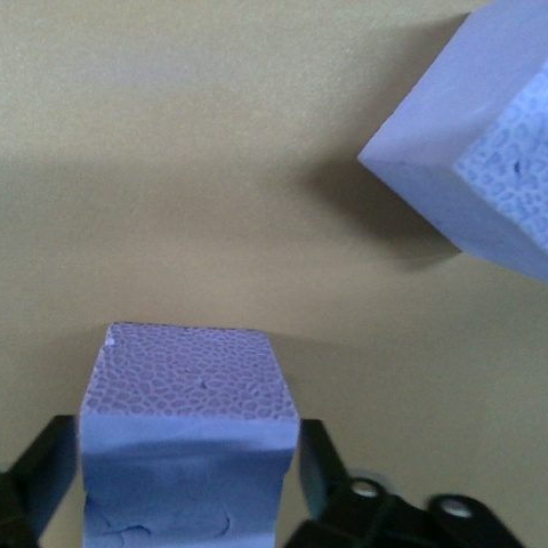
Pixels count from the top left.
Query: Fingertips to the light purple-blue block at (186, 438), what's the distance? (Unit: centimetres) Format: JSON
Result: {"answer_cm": 5.3}
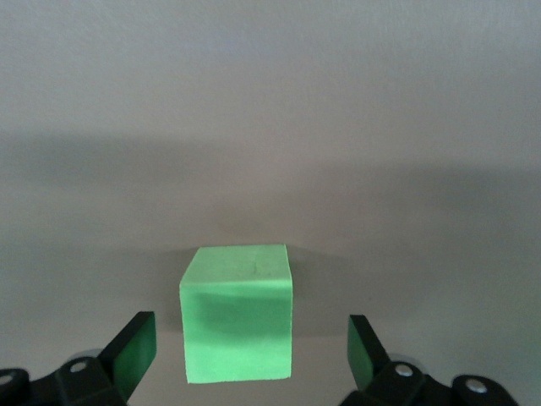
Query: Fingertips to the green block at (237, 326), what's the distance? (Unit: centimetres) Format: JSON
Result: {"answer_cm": 0.8}
